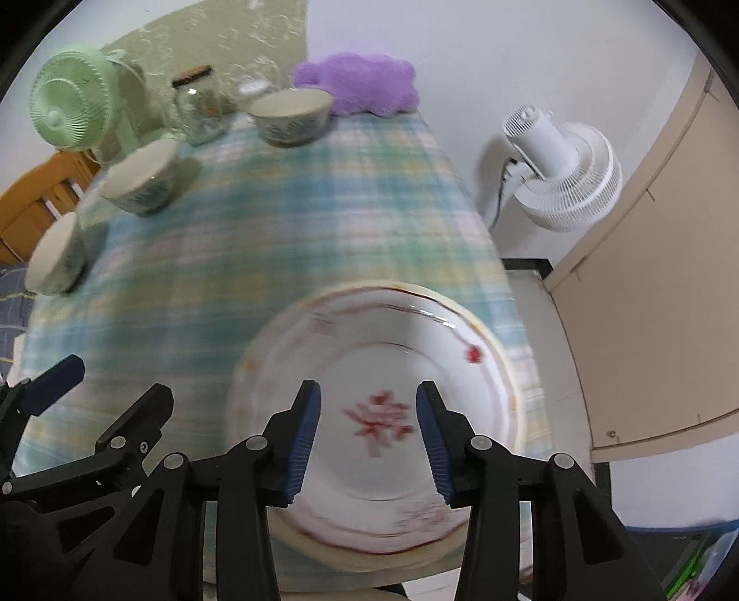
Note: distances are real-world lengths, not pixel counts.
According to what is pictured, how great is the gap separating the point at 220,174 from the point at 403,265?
29.4 cm

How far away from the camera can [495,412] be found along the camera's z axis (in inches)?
6.86

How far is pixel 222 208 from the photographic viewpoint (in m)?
0.300

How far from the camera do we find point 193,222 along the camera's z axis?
0.946ft

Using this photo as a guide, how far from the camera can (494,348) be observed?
195 mm

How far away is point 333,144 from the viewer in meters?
0.369

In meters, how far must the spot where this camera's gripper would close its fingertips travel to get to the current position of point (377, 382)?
0.073

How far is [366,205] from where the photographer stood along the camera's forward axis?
312 mm

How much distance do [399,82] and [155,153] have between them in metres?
0.411

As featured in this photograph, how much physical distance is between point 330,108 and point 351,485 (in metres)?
0.437

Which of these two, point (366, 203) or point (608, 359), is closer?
point (366, 203)

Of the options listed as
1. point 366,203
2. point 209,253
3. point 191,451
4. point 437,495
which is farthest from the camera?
point 366,203

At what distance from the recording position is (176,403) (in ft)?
0.656

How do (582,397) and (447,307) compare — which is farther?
(582,397)

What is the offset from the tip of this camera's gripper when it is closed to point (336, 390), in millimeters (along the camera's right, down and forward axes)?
(-23, 16, 67)

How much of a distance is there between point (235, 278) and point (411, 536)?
0.867 feet

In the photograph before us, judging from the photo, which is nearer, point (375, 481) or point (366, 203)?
point (375, 481)

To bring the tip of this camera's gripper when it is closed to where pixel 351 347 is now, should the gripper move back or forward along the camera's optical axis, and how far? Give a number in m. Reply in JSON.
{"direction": "forward", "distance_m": 0.076}

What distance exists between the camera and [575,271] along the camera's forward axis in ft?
3.225

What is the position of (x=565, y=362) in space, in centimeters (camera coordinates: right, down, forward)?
(87.9, 20.8, 103.2)

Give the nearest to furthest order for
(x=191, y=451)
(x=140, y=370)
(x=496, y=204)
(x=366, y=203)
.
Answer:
(x=191, y=451) < (x=140, y=370) < (x=366, y=203) < (x=496, y=204)

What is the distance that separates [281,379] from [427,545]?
14.5 centimetres

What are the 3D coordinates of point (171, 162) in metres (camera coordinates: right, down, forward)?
(-0.242, -0.188, 0.251)

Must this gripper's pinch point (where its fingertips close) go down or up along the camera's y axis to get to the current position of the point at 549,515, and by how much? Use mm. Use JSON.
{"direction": "down", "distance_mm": 17}

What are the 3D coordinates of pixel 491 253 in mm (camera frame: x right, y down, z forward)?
(140, -70, 295)

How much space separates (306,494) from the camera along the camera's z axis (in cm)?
15.2

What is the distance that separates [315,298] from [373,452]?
118 mm
